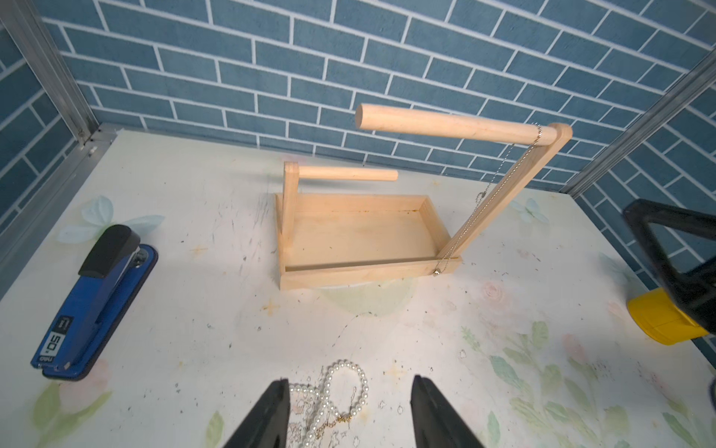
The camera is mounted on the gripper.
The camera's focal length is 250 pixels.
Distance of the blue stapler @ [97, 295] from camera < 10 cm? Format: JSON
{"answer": false}
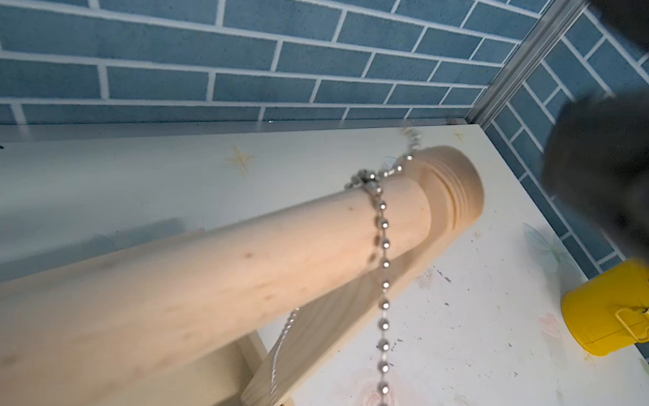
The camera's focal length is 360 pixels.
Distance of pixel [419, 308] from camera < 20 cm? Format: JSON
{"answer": false}
